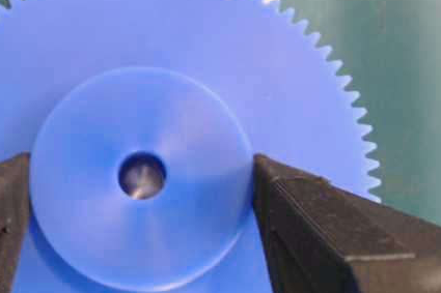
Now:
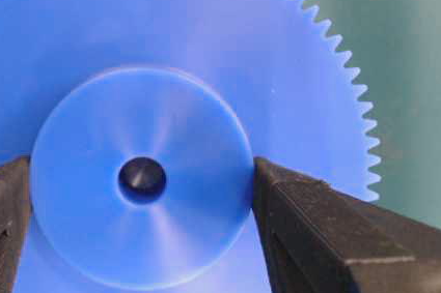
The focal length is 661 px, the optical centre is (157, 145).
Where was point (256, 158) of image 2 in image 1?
moved
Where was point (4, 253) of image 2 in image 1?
on the gripper
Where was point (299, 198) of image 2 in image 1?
on the gripper
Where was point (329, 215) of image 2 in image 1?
on the gripper
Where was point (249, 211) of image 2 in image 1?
moved
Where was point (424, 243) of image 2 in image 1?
on the gripper
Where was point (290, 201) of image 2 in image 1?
on the gripper
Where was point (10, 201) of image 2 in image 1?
on the gripper
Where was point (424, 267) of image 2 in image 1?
on the gripper
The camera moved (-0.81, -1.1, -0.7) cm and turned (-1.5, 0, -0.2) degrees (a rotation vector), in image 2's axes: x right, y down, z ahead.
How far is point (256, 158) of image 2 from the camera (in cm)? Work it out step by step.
Match in image 1: it moved, so can't triangulate
Estimated depth ≈ 15.8 cm
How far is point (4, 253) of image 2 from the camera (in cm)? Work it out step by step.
Match in image 1: it moves with the camera, so can't triangulate
Estimated depth ≈ 14.4 cm
